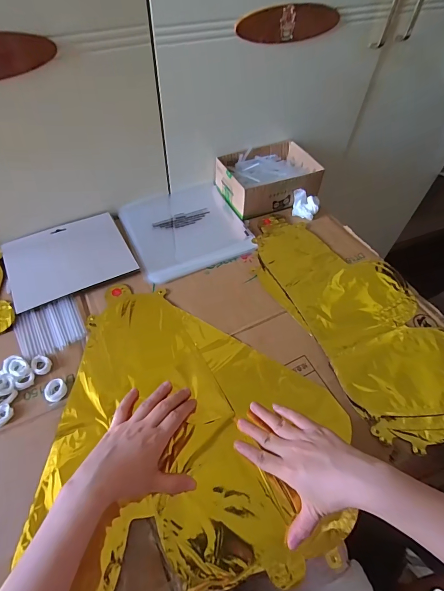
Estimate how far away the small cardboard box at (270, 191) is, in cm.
68.4
